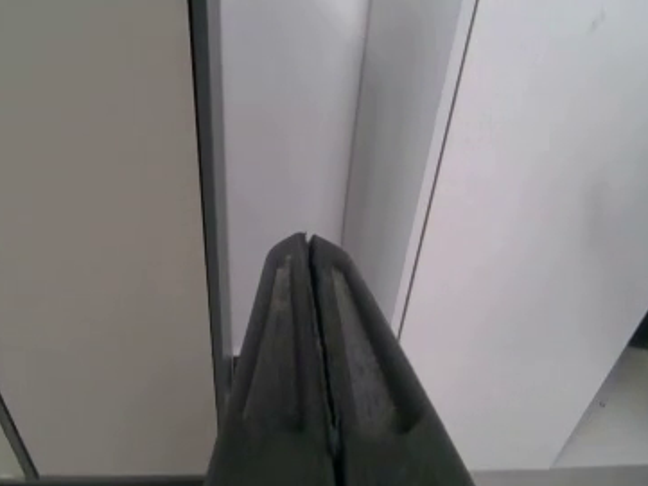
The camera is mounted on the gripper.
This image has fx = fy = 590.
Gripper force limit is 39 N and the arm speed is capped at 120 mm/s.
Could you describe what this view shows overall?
A gripper with two tapered fingers points towards some smooth, plain panels that look like part of a cabinet or similar furniture. There is a recessed space between the panels, and a narrow strip runs along the edge of the left one.
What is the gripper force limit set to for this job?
The gripper force limit is 39 N.
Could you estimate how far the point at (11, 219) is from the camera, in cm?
40.4 centimetres
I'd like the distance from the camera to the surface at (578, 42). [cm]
37.3 centimetres
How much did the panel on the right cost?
I can't tell its price from the photo.
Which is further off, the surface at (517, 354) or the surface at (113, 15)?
the surface at (517, 354)
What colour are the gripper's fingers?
Black or very dark grey.
